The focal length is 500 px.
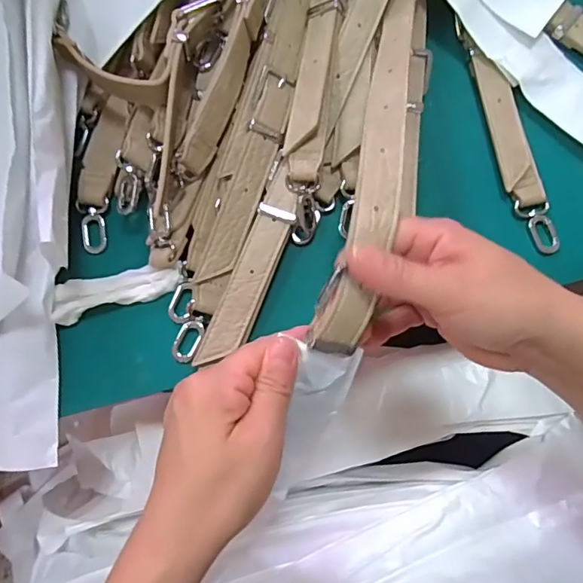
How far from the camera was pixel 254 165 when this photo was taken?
1.153ft

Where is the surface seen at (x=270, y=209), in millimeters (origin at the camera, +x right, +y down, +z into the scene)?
(-15, -57, 348)

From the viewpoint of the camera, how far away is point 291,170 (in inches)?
13.58

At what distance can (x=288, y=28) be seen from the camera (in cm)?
37.8

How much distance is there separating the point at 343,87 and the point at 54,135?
201 mm

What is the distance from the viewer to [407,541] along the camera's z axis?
35.1 cm

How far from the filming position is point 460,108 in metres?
0.395

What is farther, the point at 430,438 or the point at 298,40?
the point at 430,438

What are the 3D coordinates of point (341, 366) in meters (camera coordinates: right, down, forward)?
(0.027, 0.040, 0.269)

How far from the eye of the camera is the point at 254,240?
34.6cm

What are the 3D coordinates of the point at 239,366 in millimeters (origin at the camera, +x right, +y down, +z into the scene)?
(-26, 37, 246)

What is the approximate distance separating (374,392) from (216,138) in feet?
0.834

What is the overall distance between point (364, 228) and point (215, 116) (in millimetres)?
163

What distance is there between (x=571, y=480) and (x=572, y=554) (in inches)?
2.38

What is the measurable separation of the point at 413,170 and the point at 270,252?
12.4 centimetres

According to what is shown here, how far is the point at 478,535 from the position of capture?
350 mm

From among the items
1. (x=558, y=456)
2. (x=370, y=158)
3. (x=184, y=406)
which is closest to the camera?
(x=184, y=406)

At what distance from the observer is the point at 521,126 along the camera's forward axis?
38.3 centimetres

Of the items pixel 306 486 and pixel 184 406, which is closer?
pixel 184 406

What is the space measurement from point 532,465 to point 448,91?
1.004 ft

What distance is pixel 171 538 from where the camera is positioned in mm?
227

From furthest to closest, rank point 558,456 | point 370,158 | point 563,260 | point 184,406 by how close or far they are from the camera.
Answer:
point 558,456 > point 563,260 > point 370,158 > point 184,406

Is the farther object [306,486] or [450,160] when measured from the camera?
[306,486]
